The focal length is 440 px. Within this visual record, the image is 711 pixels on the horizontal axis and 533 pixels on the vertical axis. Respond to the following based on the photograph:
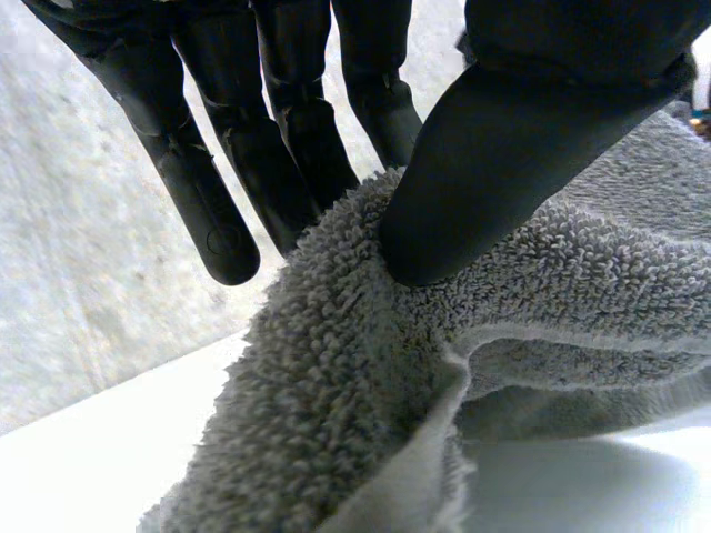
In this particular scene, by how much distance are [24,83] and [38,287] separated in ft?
0.902

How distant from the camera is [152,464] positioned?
1.420ft

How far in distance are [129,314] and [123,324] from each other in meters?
0.017

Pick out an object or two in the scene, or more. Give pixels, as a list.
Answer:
- towel (367,378)

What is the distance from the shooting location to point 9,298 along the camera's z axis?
57.4 cm

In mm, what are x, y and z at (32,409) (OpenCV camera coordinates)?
(-443, 191, 592)

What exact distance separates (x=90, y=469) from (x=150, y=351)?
26.1cm

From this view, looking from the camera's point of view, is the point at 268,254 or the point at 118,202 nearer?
the point at 118,202

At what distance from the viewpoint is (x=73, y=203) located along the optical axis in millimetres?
622

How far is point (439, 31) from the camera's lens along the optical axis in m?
1.028

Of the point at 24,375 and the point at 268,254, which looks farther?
the point at 268,254

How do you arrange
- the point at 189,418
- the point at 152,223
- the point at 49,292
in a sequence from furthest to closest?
the point at 152,223
the point at 49,292
the point at 189,418

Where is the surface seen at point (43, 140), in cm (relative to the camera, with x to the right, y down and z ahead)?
(-43.2, -18.0, 59.7)

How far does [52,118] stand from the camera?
60.3 centimetres

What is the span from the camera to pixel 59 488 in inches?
16.88

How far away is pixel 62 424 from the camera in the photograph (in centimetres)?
56.9

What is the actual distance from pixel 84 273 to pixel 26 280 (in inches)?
2.75

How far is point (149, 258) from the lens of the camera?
69.3 cm
